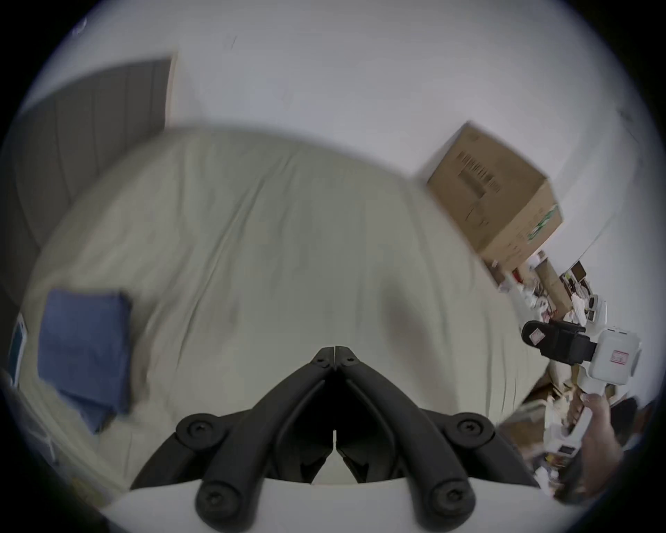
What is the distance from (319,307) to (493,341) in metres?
0.537

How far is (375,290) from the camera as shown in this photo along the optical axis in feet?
1.234

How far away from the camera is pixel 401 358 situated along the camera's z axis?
0.303m

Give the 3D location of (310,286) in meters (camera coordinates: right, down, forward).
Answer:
(-0.038, 0.031, 0.327)

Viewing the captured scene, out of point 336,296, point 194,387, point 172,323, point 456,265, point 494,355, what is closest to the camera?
point 194,387

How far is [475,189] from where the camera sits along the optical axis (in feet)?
2.449

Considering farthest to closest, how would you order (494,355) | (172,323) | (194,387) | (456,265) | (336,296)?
(456,265), (494,355), (336,296), (172,323), (194,387)

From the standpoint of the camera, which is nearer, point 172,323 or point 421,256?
point 172,323

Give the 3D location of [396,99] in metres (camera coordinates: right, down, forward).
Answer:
(0.307, -0.808, 0.692)

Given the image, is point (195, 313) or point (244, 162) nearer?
point (195, 313)

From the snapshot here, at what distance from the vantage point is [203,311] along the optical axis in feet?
0.764

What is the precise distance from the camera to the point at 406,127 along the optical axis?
32.09 inches

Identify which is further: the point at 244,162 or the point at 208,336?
the point at 244,162

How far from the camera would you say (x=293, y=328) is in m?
0.272

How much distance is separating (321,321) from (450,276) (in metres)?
0.443

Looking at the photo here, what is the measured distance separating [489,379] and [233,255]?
632mm

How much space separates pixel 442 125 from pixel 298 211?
1.013m

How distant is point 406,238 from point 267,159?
1.625 feet

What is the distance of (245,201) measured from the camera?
39.2cm

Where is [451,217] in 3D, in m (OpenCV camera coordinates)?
(0.613, -0.261, 0.884)

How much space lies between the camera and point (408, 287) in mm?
421

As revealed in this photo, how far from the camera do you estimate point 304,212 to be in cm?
44.1

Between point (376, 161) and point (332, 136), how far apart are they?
28.2cm
